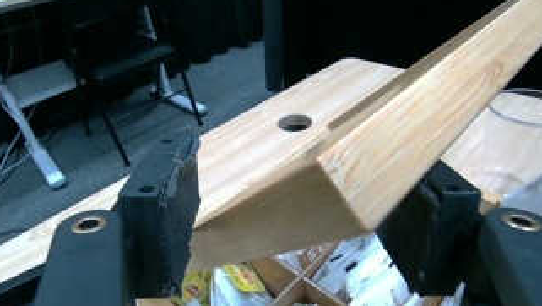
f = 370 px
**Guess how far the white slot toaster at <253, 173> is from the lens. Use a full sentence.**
I can't answer that: there isn't a white slot toaster in the photo.

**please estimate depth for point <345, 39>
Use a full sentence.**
Seen from the camera, point <345, 39> lies at a depth of 980 millimeters.

